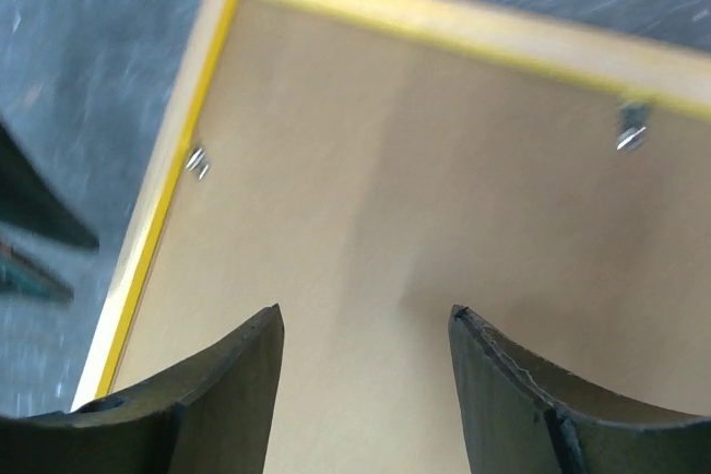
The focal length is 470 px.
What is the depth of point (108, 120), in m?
0.29
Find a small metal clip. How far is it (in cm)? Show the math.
Pixel: (634, 111)
Edge pixels: (629, 150), (636, 101)
Span in the image = √((636 - 629)² + (150 - 101)²) = 49 px
Actual span ≈ 1.7 cm
Depth = focal length · actual span / span in the image = 470 · 1.7 / 49 = 16.3 cm
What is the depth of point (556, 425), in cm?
6.5
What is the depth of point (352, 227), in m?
0.21
